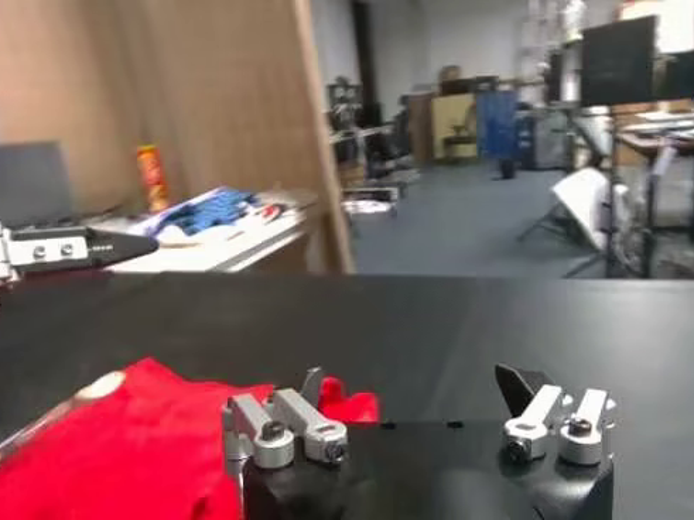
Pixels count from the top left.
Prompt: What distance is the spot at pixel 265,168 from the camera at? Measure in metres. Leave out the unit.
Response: 1.61

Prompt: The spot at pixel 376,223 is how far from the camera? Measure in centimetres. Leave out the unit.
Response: 440

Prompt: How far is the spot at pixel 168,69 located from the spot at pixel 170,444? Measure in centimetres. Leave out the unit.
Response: 148

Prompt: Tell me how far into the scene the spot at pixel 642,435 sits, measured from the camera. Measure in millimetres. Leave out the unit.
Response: 300

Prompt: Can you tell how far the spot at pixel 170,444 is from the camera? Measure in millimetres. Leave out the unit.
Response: 339

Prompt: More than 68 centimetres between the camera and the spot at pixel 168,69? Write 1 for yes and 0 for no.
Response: 1

